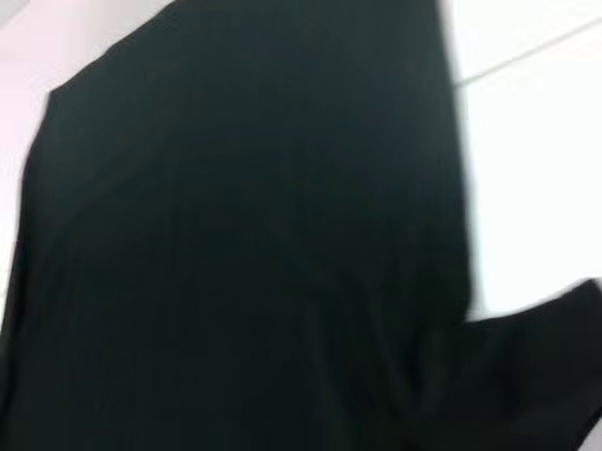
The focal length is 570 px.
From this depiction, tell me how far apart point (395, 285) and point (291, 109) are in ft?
0.582

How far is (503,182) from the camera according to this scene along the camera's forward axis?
30.3 centimetres

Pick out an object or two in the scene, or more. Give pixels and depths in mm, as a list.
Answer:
- shirt [244,243]: 401 mm

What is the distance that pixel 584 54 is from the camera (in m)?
0.305

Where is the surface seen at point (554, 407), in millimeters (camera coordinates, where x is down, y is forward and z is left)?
(77, 247, -106)

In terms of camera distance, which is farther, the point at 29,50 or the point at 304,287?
the point at 29,50

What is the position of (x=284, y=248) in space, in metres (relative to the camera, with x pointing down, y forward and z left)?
(0.014, 0.374, 0.015)

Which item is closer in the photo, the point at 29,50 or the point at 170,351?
the point at 170,351

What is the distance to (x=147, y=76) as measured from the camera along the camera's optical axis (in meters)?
0.596

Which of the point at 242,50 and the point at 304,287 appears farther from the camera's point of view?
the point at 242,50

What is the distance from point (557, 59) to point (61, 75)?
0.646 m

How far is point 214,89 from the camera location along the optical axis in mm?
505

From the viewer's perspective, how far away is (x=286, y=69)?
1.485ft

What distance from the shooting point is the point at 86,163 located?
60.2 centimetres

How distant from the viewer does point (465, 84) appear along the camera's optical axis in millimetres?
343

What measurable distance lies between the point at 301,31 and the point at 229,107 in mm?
86

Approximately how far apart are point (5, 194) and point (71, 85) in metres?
0.157

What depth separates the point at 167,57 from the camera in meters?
0.585
